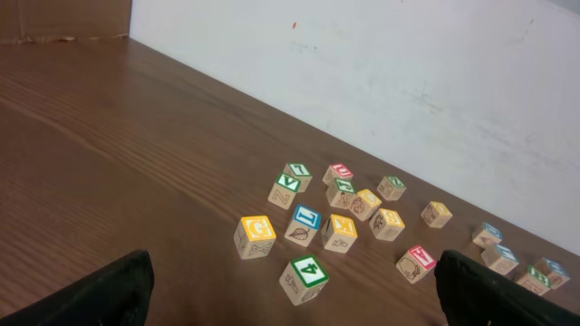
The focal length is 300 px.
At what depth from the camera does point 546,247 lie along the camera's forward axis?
57.2cm

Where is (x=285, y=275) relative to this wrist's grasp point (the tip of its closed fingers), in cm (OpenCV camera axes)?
(-0.6, 7.3, 18.4)

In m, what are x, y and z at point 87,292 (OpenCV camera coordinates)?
(-0.047, 0.030, 0.067)

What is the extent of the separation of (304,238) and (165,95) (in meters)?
0.35

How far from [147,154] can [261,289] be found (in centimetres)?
21.9

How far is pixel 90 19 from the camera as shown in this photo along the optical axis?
554mm

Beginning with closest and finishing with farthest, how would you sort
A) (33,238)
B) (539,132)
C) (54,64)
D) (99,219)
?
(33,238) < (99,219) < (54,64) < (539,132)

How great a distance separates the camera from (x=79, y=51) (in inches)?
20.34

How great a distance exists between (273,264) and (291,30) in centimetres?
44.4

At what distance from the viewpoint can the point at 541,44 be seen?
47.3cm

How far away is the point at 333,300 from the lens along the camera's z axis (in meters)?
0.29

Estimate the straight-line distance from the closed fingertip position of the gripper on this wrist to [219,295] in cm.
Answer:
18.8

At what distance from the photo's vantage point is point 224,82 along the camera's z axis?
64.2 cm

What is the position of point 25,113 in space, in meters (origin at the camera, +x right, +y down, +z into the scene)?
(-0.314, -0.058, 0.343)

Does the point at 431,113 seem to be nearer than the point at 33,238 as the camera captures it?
No

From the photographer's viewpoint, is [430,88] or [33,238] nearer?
[33,238]

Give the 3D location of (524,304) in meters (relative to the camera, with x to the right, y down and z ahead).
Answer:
(0.049, 0.030, 0.062)

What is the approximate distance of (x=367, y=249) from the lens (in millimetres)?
373

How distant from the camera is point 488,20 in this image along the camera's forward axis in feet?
1.56

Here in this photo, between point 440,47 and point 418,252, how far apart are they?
362 millimetres

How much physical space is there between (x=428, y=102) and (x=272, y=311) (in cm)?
47.1

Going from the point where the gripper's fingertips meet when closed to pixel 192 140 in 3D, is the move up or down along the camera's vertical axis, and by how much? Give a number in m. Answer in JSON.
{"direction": "up", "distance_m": 0.066}

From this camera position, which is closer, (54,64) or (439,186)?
(54,64)

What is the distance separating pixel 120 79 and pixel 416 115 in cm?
53.7

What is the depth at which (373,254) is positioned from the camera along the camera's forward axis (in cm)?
36.9

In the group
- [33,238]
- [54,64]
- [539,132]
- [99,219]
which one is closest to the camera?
[33,238]

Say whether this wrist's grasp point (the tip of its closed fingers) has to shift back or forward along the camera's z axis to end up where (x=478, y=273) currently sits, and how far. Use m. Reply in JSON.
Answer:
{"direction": "back", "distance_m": 0.019}
